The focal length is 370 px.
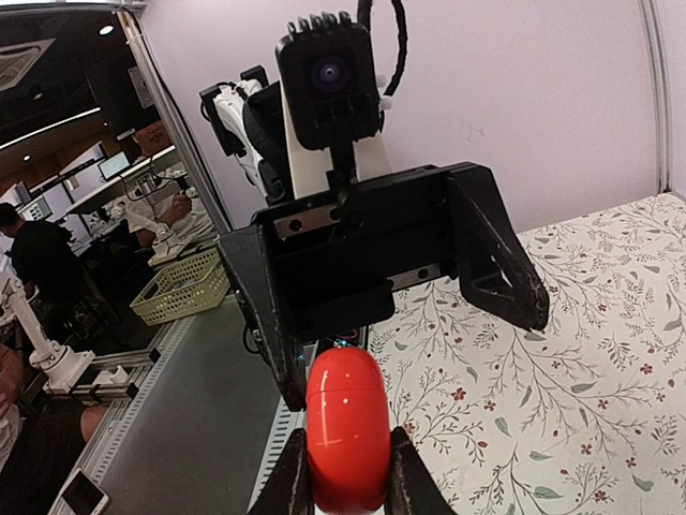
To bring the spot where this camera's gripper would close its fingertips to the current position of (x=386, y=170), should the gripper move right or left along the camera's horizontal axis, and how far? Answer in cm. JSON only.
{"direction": "right", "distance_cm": 2.0}

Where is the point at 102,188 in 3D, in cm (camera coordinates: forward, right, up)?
(78.5, -61.9, 17.1)

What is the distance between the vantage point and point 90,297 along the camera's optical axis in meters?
2.624

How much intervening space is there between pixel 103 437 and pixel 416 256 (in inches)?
29.29

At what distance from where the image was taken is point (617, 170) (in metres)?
0.638

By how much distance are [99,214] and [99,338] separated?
52.48 inches

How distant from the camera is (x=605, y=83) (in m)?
0.553

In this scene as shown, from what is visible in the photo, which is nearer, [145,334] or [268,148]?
[268,148]

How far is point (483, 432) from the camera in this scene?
368 mm

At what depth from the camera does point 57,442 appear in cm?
59.9

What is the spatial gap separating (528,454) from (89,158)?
4557 mm

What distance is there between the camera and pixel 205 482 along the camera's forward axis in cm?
42.6

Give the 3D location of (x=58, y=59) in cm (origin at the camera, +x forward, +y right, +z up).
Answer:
(274.7, -313.2, 214.1)

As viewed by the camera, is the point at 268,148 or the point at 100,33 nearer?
the point at 268,148

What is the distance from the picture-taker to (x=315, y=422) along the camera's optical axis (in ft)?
0.253

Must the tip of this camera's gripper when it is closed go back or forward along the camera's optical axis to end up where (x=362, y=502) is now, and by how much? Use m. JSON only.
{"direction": "back", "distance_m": 0.022}

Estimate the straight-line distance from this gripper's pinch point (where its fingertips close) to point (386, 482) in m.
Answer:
0.020

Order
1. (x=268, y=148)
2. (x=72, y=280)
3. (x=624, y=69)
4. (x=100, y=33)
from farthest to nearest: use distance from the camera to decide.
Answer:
(x=100, y=33)
(x=72, y=280)
(x=624, y=69)
(x=268, y=148)

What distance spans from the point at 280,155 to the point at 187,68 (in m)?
0.590

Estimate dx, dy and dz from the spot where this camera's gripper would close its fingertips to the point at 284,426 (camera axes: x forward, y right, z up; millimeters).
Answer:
(386, -87, -192)

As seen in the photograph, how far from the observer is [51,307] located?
2.038 meters

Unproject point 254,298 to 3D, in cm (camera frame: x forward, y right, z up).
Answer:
(12.2, -3.1, -1.5)

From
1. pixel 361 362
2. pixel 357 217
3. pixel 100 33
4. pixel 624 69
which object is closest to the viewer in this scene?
pixel 361 362

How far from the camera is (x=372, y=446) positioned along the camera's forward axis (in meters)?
0.073

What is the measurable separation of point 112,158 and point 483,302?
433.8cm

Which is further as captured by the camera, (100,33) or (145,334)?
(100,33)

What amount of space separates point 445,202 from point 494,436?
1.058 feet
